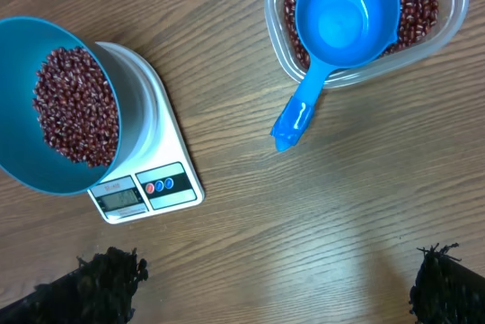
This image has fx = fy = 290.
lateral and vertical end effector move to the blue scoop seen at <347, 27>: 2 in right / 3 in up.
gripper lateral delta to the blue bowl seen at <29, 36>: 10 in left.
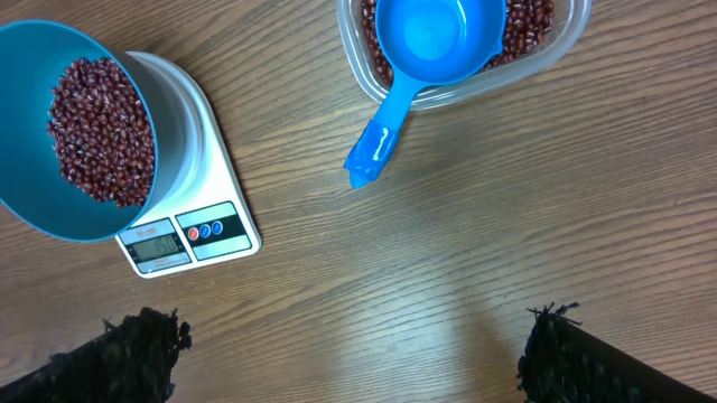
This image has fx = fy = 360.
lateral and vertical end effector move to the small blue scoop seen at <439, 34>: 2 in right / 3 in up.
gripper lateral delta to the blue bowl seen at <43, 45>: 10 in left.
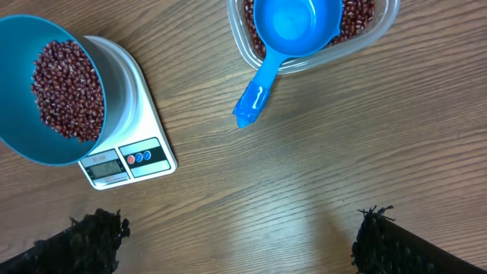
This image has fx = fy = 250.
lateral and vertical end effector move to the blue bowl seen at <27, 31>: 10 in left / 2 in up.
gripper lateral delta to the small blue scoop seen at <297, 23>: 2 in right.
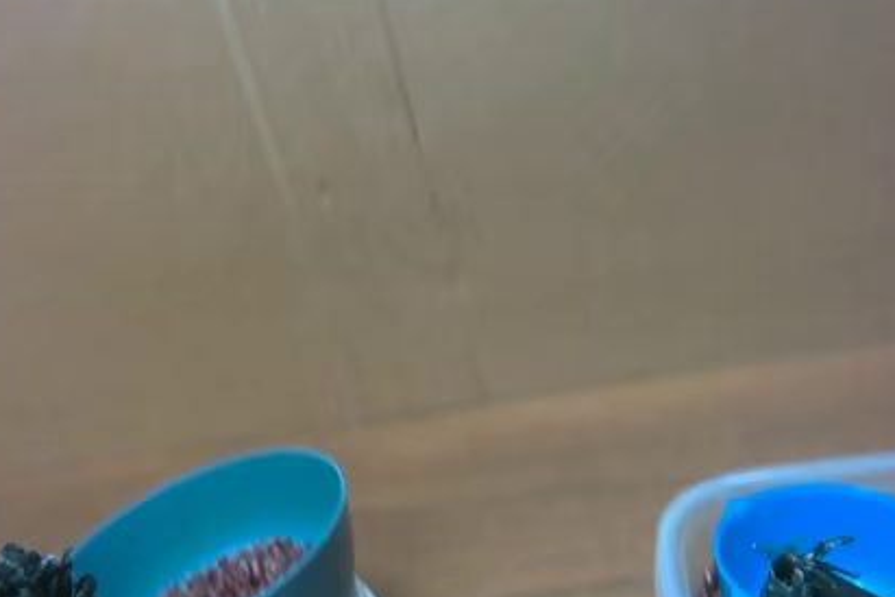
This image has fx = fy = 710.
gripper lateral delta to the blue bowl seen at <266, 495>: 4 in left.
